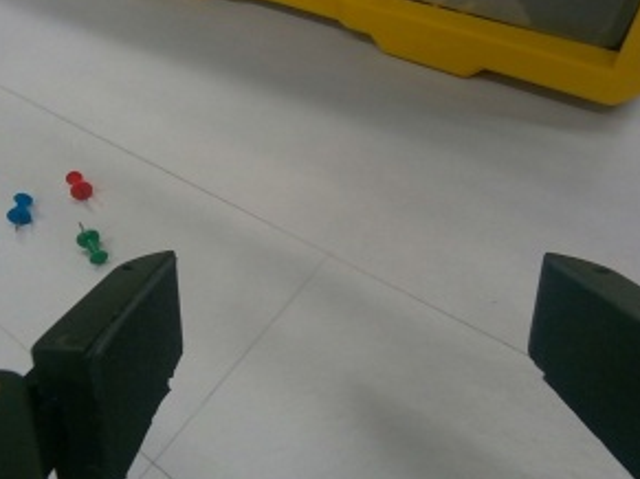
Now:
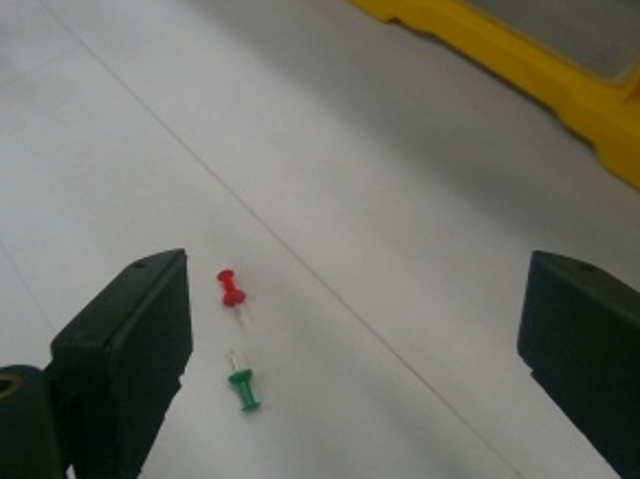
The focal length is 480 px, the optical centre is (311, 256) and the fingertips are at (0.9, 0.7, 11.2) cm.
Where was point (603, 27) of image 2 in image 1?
out of view
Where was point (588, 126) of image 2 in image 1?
[361, 21]
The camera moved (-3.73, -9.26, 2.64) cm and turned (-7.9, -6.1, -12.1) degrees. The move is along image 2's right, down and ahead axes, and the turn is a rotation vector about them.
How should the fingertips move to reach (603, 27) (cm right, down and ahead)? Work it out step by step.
Match in image 1: out of view, so can't triangulate
Estimated depth ≈ 19.2 cm
Right of the camera ≈ 11.8 cm
Down from the camera ≈ -9.3 cm
From the fingertips = (right, down, depth) - fingertips = (11.8, -9.3, 19.2) - (0.9, 0.7, 11.2) = (10.9, -10.0, 8.0) cm
Would closing now pinch that exact spot? no
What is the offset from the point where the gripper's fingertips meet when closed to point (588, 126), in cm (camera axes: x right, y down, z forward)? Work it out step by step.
Match in image 1: (361, 21)
Lens distortion: small
With the camera's turn undone = (361, 21) rotated by (7.9, 6.1, 12.1) degrees = (481, -50)
Parallax in y = -50 - 126 = -176 px
Pixels from centre = -50 - 256 = -306 px
Depth = (focal length × move down - pixels from centre × move ahead) / parallax = (480 × (-9.26) - (-306) × 2.64) / (-176) = (-4444.8 - (-807.84)) / (-176) = -3636.96 / (-176) = 20.7 cm
Right of the camera ≈ 12.1 cm
Down from the camera ≈ -5.7 cm
From the fingertips = (right, down, depth) - fingertips = (12.1, -5.7, 20.7) - (0.9, 0.7, 11.2) = (11.2, -6.4, 9.5) cm
Would closing now pinch that exact spot? no
